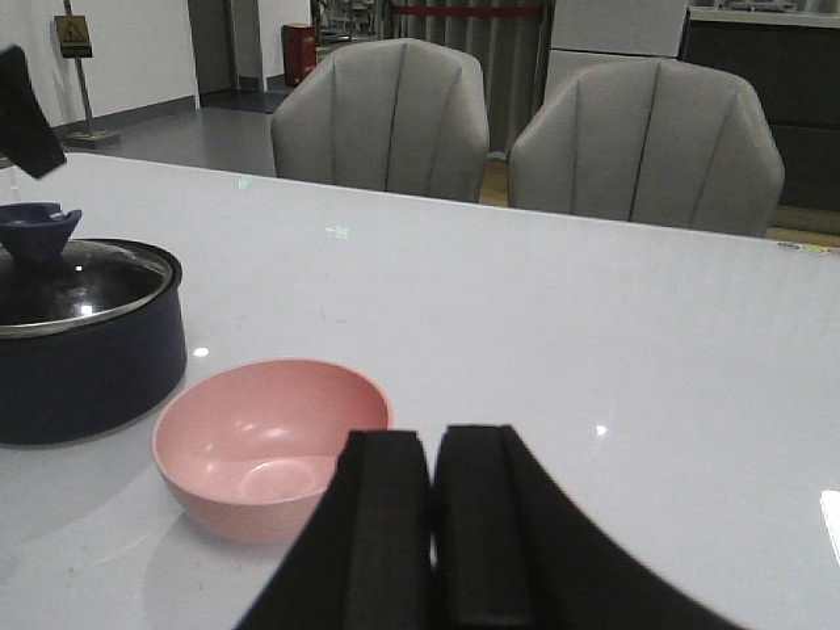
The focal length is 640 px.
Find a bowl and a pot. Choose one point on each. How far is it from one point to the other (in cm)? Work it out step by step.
Bowl: pixel (250, 442), depth ≈ 40.8 cm
Pot: pixel (92, 328), depth ≈ 40.4 cm
Difference in the image plane ≈ 12.0 cm
Depth difference = 40.8 - 40.4 = 0.4 cm
Straight-line distance = √(difference in the image plane² + depth difference²) = √(12.0² + 0.4²) = 12.0 cm
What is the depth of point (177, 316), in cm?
47.6
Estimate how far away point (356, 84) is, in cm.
140.0
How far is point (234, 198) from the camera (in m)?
0.916
